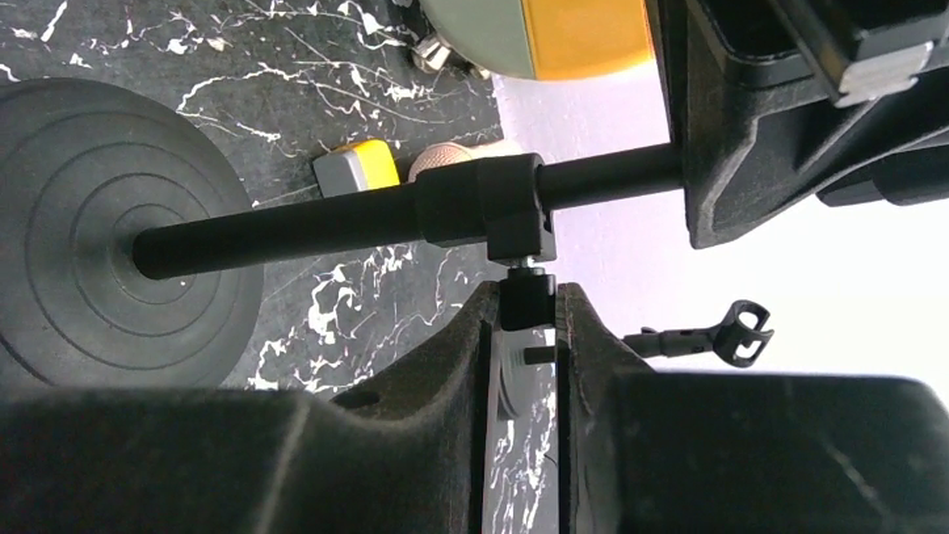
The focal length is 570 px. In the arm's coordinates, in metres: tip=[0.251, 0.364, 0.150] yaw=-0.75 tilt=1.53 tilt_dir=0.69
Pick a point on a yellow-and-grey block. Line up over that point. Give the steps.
Yellow-and-grey block: at (353, 169)
Going straight down, the gripper lands at: (114, 348)
Error right in the image ≈ 0.066 m
Error up in the image ≈ 0.115 m
Image right, in the arm's axes = (cos(yaw), sin(yaw)) = (cos(-0.75), sin(-0.75)) = (0.732, -0.682)
Image up, in the arm's axes = (-sin(yaw), cos(yaw)) = (0.682, 0.732)
Move = error right × image right + error up × image up = 0.066 × (0.732, -0.682) + 0.115 × (0.682, 0.732) = (0.127, 0.039) m
Goal = tip + move = (0.251, 0.364) + (0.127, 0.039) = (0.378, 0.403) m
Distance to move = √(0.127² + 0.039²) = 0.133 m
Lined up before the move (within 0.02 m)? 0.133 ≥ 0.02, so no
